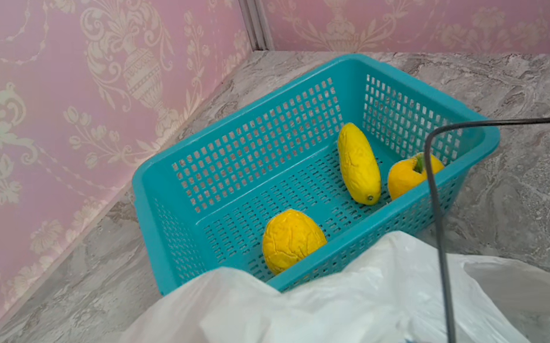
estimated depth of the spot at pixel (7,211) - 0.537m
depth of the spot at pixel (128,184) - 0.673m
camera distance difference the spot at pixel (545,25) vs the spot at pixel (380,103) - 0.121m
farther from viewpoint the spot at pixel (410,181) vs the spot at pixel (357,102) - The spot at pixel (357,102)
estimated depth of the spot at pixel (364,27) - 0.810m
